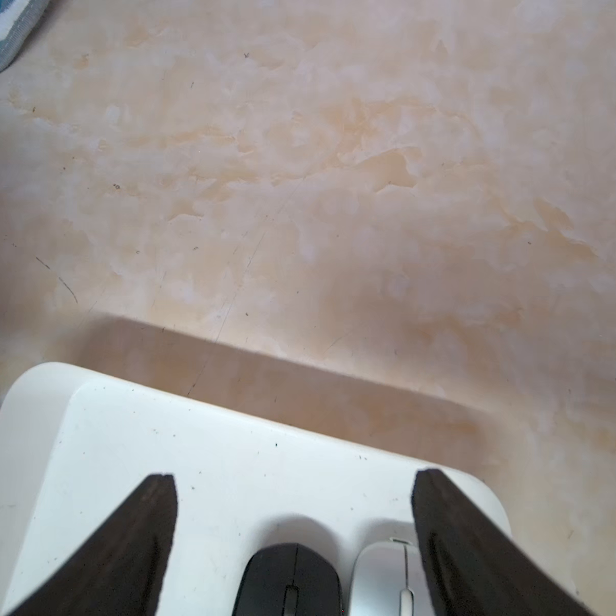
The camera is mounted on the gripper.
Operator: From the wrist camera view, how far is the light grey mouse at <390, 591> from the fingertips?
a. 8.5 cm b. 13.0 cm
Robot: b. 13.0 cm
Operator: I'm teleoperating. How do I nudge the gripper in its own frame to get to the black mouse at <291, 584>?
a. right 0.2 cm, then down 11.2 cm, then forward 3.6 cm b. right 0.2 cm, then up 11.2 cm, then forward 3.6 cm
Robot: a. right 0.2 cm, then down 11.2 cm, then forward 3.6 cm
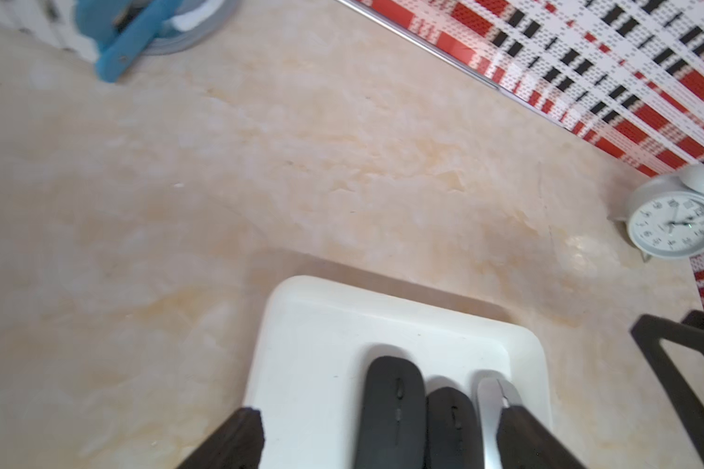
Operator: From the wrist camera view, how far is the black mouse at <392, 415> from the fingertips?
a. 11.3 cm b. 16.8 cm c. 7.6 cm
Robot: b. 16.8 cm
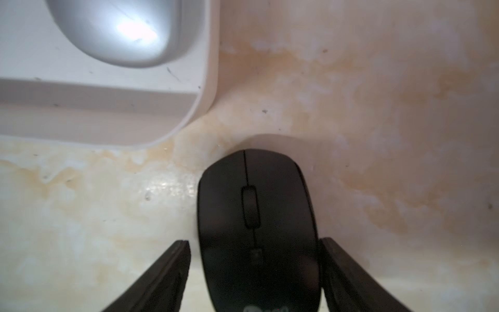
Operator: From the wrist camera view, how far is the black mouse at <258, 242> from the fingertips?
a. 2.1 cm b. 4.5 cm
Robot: a. 2.1 cm
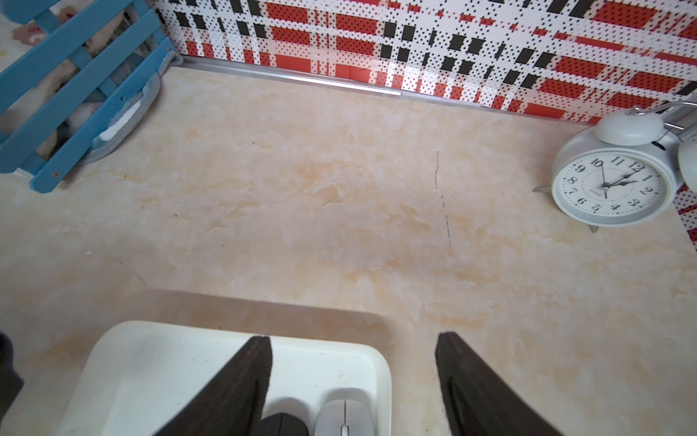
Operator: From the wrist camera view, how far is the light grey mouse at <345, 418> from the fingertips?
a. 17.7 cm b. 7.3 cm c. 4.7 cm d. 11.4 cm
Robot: a. 17.7 cm
